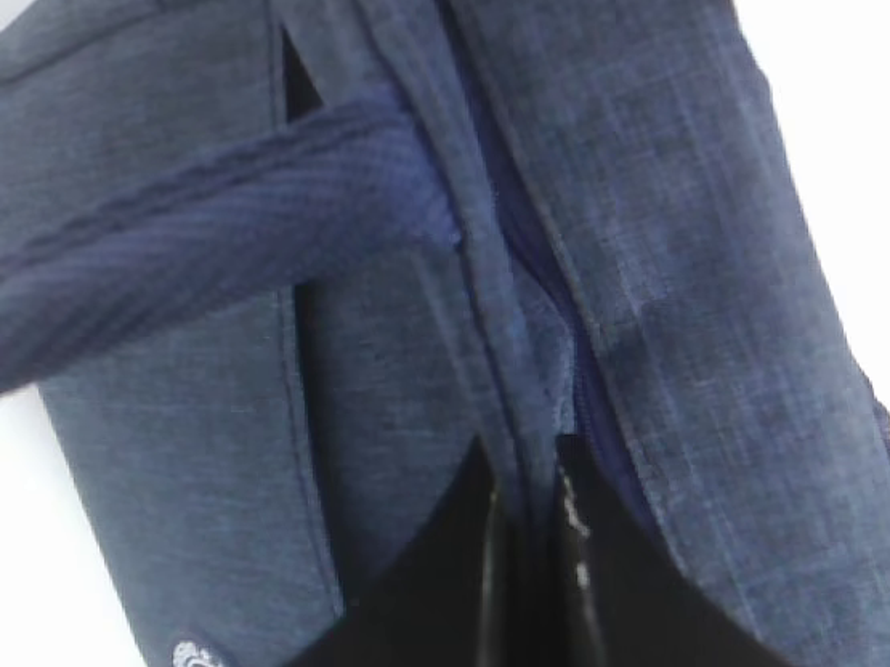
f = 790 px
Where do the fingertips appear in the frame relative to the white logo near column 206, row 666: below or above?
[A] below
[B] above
B
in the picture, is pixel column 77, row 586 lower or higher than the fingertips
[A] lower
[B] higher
A
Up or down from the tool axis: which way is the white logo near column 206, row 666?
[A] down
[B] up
A
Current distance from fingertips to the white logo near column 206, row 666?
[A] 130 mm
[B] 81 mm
B
